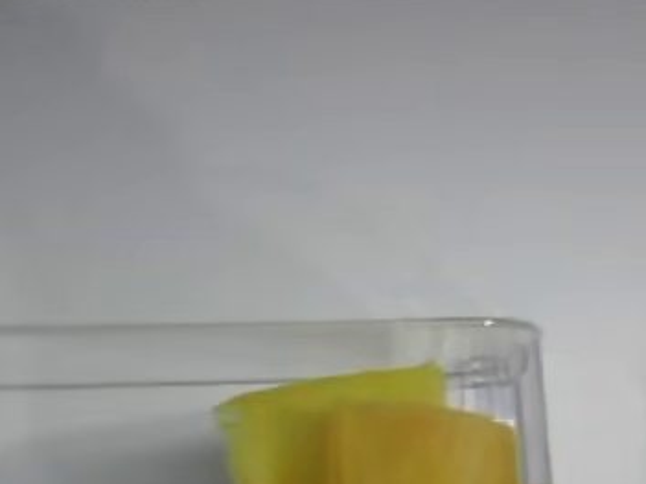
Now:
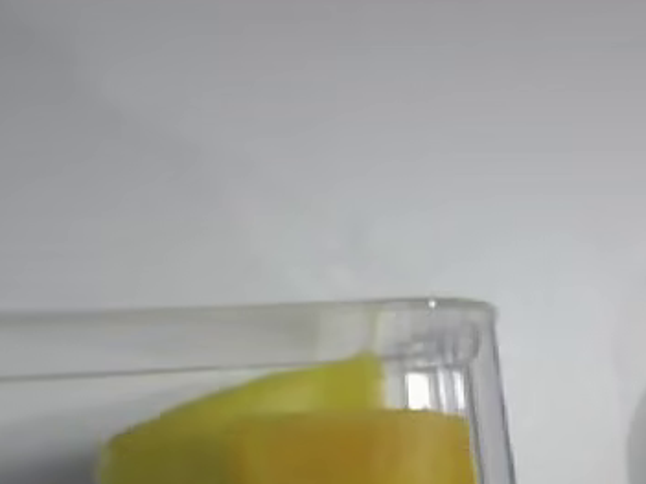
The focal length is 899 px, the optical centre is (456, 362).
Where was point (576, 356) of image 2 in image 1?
[609, 375]
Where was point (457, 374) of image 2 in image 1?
[508, 389]
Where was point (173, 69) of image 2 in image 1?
[278, 128]
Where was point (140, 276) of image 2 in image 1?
[245, 298]
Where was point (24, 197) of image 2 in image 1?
[155, 231]
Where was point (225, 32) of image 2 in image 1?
[321, 98]
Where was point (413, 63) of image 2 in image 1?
[476, 124]
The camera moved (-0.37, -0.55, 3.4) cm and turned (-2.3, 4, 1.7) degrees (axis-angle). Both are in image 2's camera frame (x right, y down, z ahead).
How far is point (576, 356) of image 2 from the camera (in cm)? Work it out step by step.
In image 1: (609, 375)
Lens distortion: small
Without the rotation = (609, 375) rotated by (2.3, -4, -1.7) degrees = (545, 335)
Disparity in x = 545 − 576 = -31 px
Pixels from centre = 545 − 456 = 89 px
Depth = (focal length × move right − pixels from centre × move ahead) / disparity = (899 × (-0.37) − 89 × 3.4) / (-31) = (-332.63 − 302.6) / (-31) = -635.23 / (-31) = 20.5 cm
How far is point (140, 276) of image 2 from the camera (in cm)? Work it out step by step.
In image 1: (245, 298)
Lens distortion: small
Without the rotation = (245, 298) rotated by (2.3, -4, -1.7) degrees = (174, 267)
Disparity in x = 174 − 140 = 34 px
Pixels from centre = 174 − 456 = -282 px
Depth = (focal length × move right − pixels from centre × move ahead) / disparity = (899 × (-0.37) − (-282) × 3.4) / 34 = (-332.63 − (-958.8)) / 34 = 626.17 / 34 = 18.4 cm
